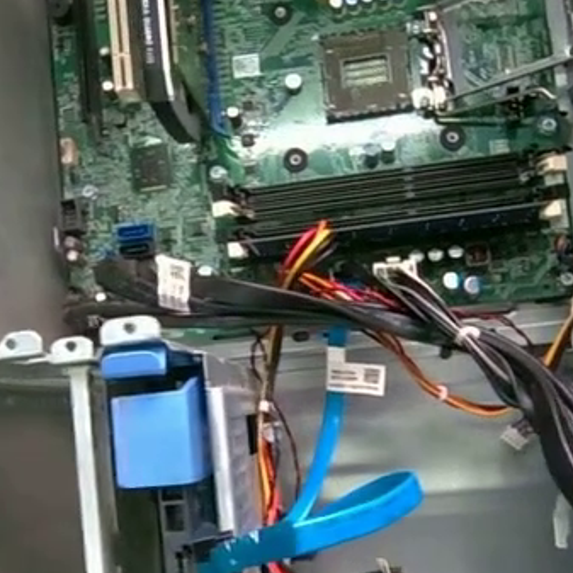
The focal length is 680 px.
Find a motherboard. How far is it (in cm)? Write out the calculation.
Pixel: (240, 109)
Opposite edges: (60, 138), (568, 138)
Span in pixels = 568 − 60 = 508 px
Actual span ≈ 24.5 cm
Depth = focal length × actual span / span in pixels = 680 × 24.5 / 508 = 32.8 cm
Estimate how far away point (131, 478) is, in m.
0.189
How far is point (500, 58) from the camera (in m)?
0.313
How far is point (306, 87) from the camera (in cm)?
32.8
